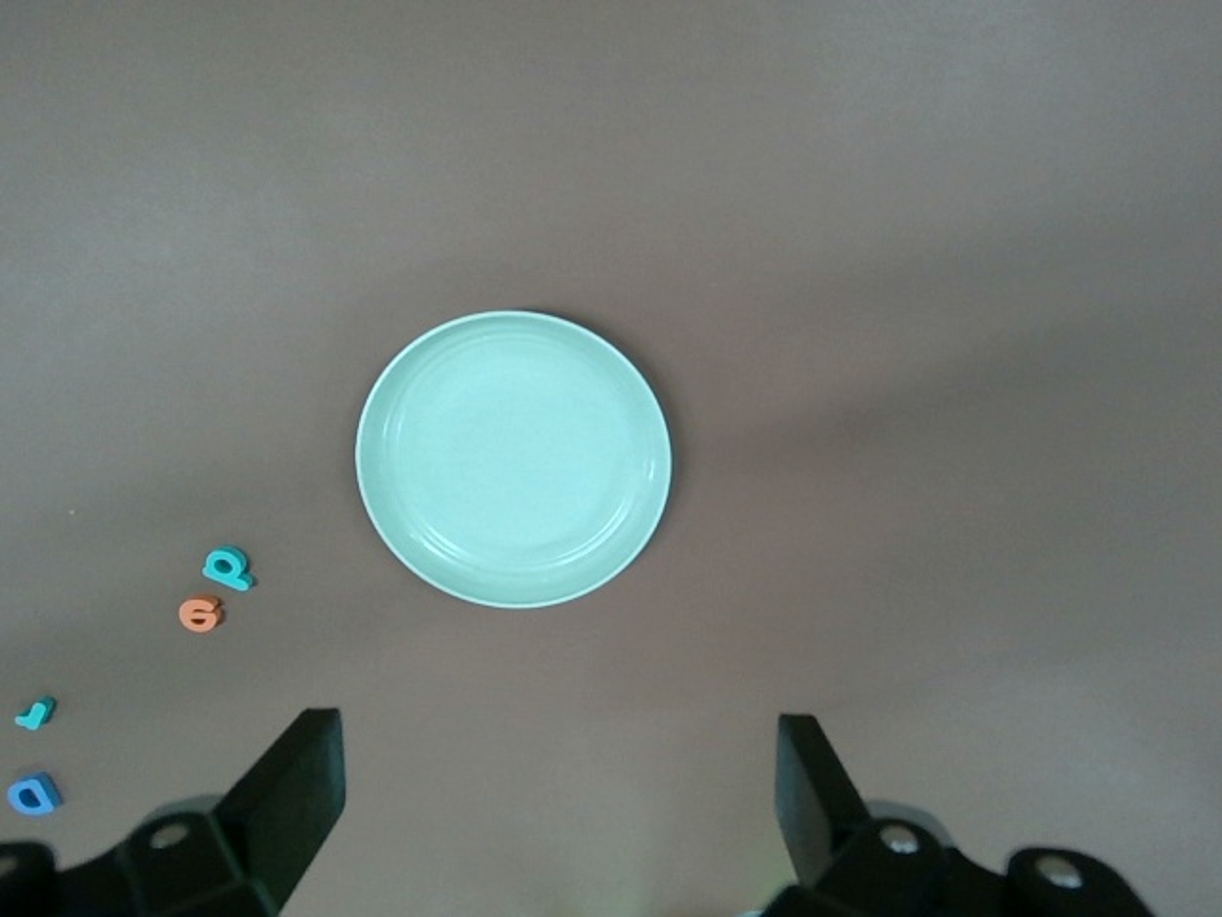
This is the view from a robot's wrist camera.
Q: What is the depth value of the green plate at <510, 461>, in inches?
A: 19.2 in.
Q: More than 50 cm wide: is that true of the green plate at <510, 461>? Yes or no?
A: No
